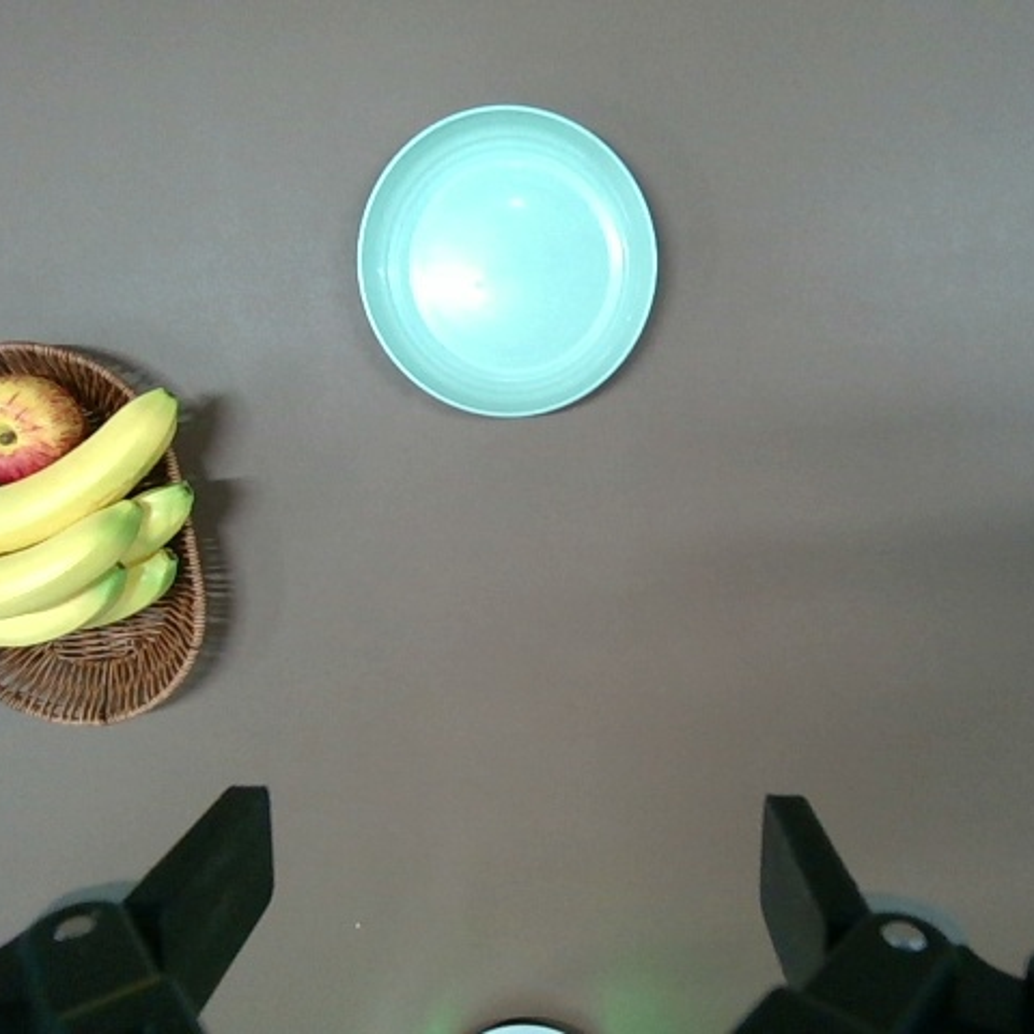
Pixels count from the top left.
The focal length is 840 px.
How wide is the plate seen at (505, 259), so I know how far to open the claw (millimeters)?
I'd say 199 millimeters.
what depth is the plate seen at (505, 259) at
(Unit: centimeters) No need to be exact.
57 centimeters or so.
